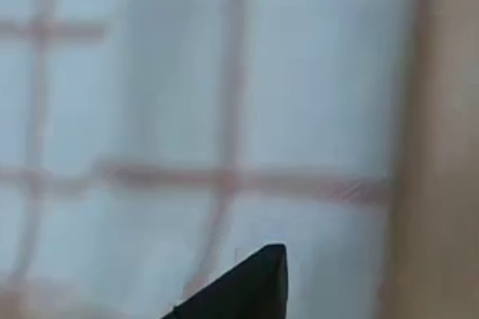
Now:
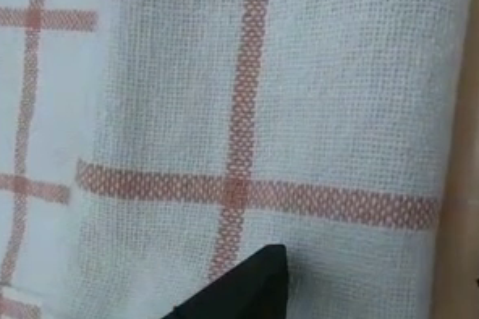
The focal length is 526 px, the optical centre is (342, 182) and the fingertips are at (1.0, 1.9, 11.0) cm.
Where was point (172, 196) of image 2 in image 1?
[173, 186]
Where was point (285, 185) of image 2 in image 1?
[268, 173]
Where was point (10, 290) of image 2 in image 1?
[31, 273]
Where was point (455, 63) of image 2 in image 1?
[399, 72]
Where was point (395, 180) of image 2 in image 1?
[358, 165]
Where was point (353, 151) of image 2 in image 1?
[323, 143]
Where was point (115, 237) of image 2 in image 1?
[127, 223]
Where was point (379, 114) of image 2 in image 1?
[344, 111]
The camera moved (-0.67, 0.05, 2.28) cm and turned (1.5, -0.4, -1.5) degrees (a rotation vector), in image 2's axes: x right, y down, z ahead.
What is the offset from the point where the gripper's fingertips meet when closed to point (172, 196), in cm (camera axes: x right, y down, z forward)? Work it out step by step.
Match in image 1: (173, 186)
Lens distortion: small
Without the rotation = (173, 186) rotated by (-1.5, 0.4, 1.5) degrees = (177, 195)
Parallax in x = 177 - 172 = 5 px, too small to triangulate
Depth by eye ≈ 12.6 cm
Right of the camera = (x - centre x) * depth / focal length = (172 - 342) * 12.6 / 526 = -4.1 cm
Down from the camera = (y - centre y) * depth / focal length = (196 - 182) * 12.6 / 526 = 0.3 cm
Offset = (right, down, depth) - fingertips = (-4.1, 0.3, 12.6) - (1.0, 1.9, 11.0) = (-5.1, -1.6, 1.6) cm
If I closed now, would that point be between the fingertips? no
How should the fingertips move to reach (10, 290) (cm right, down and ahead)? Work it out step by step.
Match in image 1: (31, 273)
Lens distortion: small
Without the rotation = (31, 273) rotated by (-1.5, 0.4, 1.5) degrees = (32, 279)
Parallax in x = 32 - 10 = 22 px
Pixels from centre = 32 - 342 = -310 px
Depth = (focal length * move right - pixels from centre * move ahead) / parallax = (526 * (-0.67) - (-310) * 2.28) / 22 = (-352.42 - (-706.8)) / 22 = 354.38 / 22 = 16.1 cm
Right of the camera = (x - centre x) * depth / focal length = (10 - 342) * 16.1 / 526 = -10.2 cm
Down from the camera = (y - centre y) * depth / focal length = (290 - 182) * 16.1 / 526 = 3.3 cm
Offset = (right, down, depth) - fingertips = (-10.2, 3.3, 16.1) - (1.0, 1.9, 11.0) = (-11.2, 1.4, 5.1) cm
If I closed now, would that point be between the fingertips? no
